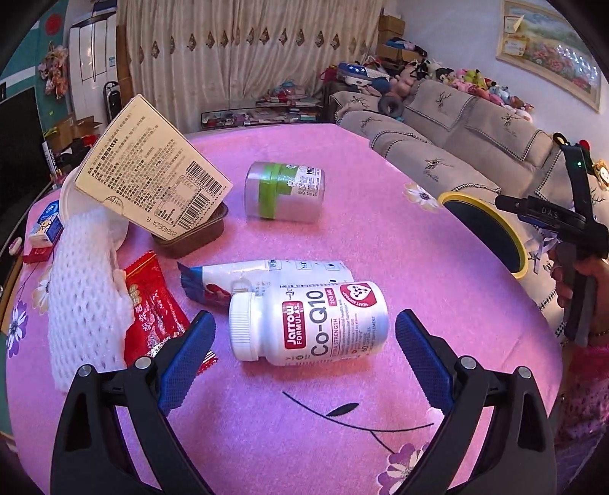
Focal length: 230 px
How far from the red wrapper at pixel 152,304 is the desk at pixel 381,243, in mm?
~203 millimeters
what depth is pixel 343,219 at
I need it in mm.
236 millimeters, roughly.
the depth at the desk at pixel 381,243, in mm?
Estimated at 217 millimeters.
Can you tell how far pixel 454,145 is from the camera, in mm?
It's about 1312 millimeters away.
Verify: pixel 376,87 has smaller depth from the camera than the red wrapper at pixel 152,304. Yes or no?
no
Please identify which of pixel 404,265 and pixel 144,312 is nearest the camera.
Pixel 144,312 is closer to the camera.
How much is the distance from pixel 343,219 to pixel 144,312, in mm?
~199 millimeters
